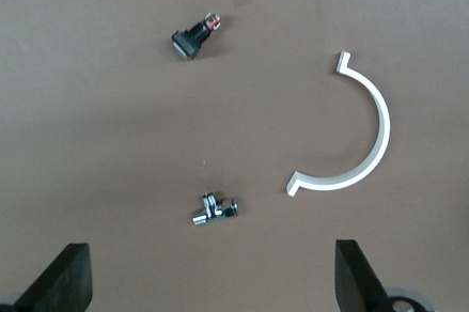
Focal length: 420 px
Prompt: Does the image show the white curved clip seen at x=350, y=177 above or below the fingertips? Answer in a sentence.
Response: In the image, the white curved clip seen at x=350, y=177 is above the fingertips.

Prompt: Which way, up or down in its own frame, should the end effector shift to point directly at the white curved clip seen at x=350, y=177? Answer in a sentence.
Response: To aim directly at the white curved clip seen at x=350, y=177, the end effector must shift, in its own frame, down.

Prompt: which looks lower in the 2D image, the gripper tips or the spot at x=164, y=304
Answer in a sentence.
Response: In the 2D image, the spot at x=164, y=304 appears lower than the gripper tips.

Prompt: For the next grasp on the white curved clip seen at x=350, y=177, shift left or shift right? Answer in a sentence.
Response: To bring the tool in line with the white curved clip seen at x=350, y=177, nudge it right.

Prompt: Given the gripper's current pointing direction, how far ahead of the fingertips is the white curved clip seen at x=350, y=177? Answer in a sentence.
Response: Along the tool axis, the white curved clip seen at x=350, y=177 sits beyond the tool tip by 0.354 metres.

